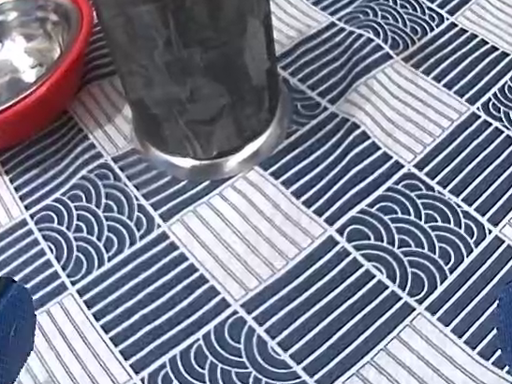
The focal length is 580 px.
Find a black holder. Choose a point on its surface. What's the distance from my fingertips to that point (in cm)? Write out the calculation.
Where the fingertips would meet: pixel (261, 279), depth: about 12.9 cm
Black holder: pixel (189, 36), depth: about 30.4 cm
Forward = object depth - fingertip depth = 30.4 - 12.9 = 17.5 cm
Right of the fingertips: about -3.7 cm
Down from the fingertips: about -8.1 cm
Distance = sqrt(forward^2 + right^2 + down^2) = sqrt(17.5^2 + (-3.7)^2 + (-8.1)^2) = 19.6 cm
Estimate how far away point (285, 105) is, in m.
0.415
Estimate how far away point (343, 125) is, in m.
0.405
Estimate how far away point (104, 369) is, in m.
0.305
